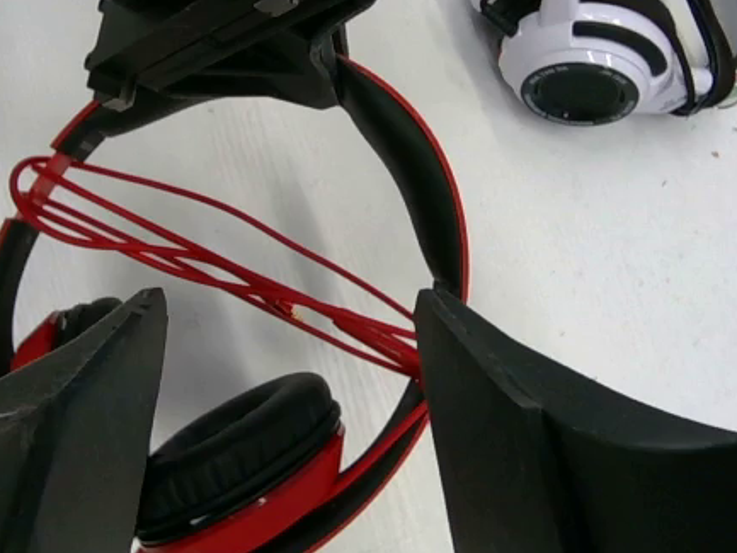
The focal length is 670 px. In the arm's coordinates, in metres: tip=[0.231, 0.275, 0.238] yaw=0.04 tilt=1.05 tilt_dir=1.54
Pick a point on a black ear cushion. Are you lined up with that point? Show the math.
Black ear cushion: at (264, 434)
Where the gripper would land if lowered vertically: (239, 318)
Gap right in the image: about 0.002 m
Gap up in the image: about -0.042 m
Image right, in the arm's axes = (cos(yaw), sin(yaw)) = (cos(0.04), sin(0.04)) = (0.999, 0.040)
Image up, in the arm's axes = (-sin(yaw), cos(yaw)) = (-0.040, 0.999)
Move = gap right * image right + gap up * image up = 0.002 * (0.999, 0.040) + (-0.042) * (-0.040, 0.999) = (0.004, -0.042) m
New position = tip + move = (0.231, 0.275) + (0.004, -0.042) = (0.235, 0.233) m
Distance to move = sqrt(0.004^2 + (-0.042)^2) = 0.042 m
Lined up (within 0.02 m)? 0.042 >= 0.02, so no
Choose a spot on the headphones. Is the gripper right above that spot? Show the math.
Headphones: at (593, 53)
Where the gripper would land if lowered vertically: (239, 318)
Gap right in the image: about 0.188 m
Gap up in the image: about 0.140 m
Image right, in the arm's axes = (cos(yaw), sin(yaw)) = (cos(0.04), sin(0.04)) = (0.999, 0.040)
Image up, in the arm's axes = (-sin(yaw), cos(yaw)) = (-0.040, 0.999)
Move = gap right * image right + gap up * image up = 0.188 * (0.999, 0.040) + 0.140 * (-0.040, 0.999) = (0.182, 0.147) m
New position = tip + move = (0.231, 0.275) + (0.182, 0.147) = (0.413, 0.422) m
Distance to move = sqrt(0.182^2 + 0.147^2) = 0.234 m
Lined up (within 0.02 m)? 0.234 >= 0.02, so no
